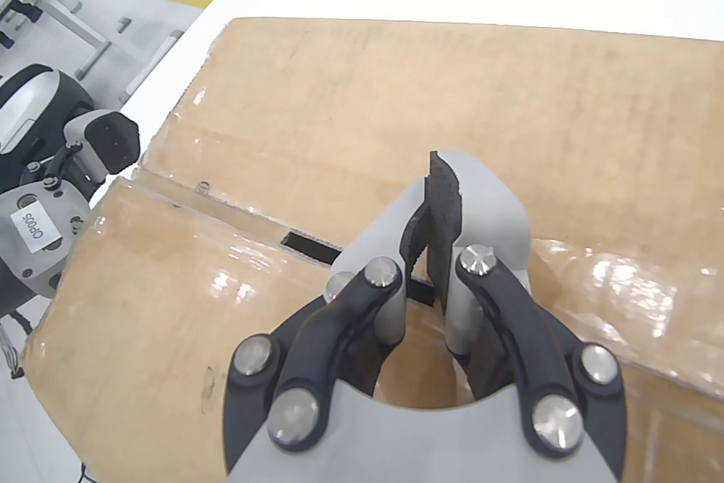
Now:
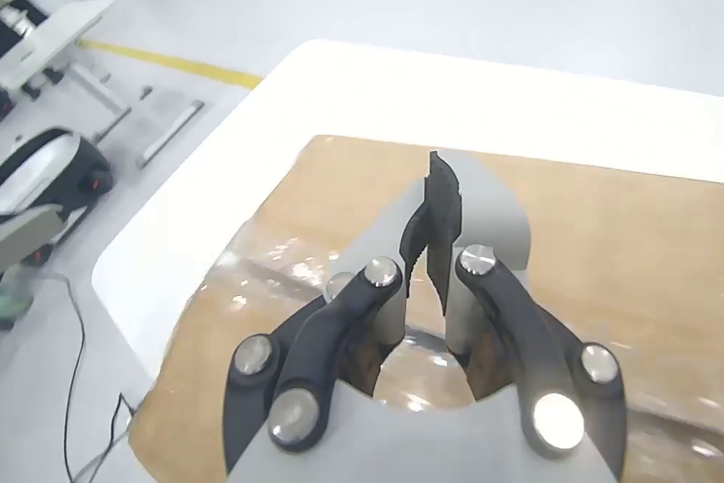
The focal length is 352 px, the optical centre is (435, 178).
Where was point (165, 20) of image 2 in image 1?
out of view
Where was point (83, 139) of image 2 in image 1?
[63, 76]
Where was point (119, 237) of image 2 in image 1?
hidden
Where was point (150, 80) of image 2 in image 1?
[128, 11]
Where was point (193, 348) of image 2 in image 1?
[82, 272]
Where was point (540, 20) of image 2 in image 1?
out of view
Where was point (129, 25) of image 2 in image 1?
out of view
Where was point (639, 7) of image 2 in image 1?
out of view
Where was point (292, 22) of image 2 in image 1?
out of view
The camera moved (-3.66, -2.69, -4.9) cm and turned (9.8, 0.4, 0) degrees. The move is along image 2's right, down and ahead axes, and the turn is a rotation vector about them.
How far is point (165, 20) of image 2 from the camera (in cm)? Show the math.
In image 1: out of view, so can't triangulate
Estimated depth: about 294.1 cm
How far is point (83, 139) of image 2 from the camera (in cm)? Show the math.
In image 1: (63, 76)
Lens distortion: too large to triangulate
Estimated depth: about 163.8 cm
